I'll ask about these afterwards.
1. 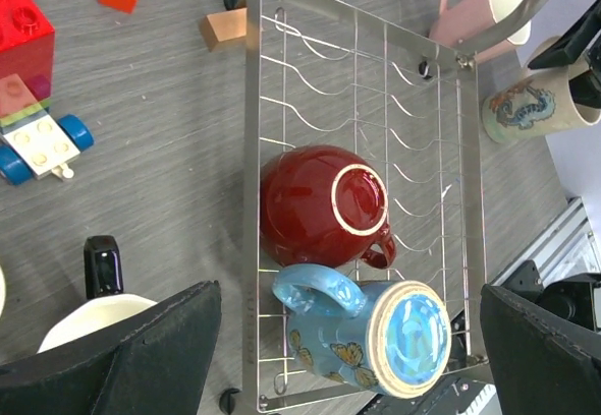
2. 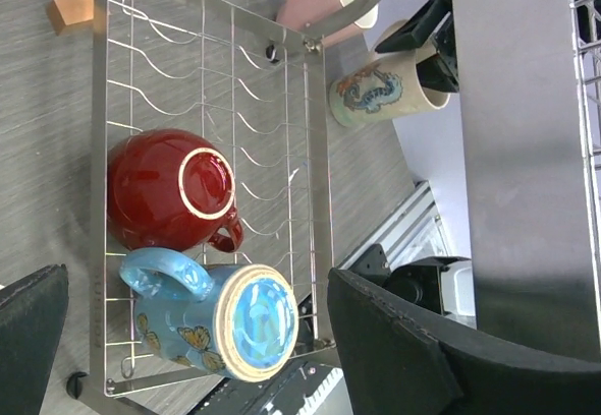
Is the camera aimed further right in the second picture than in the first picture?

yes

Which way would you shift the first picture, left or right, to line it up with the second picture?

left

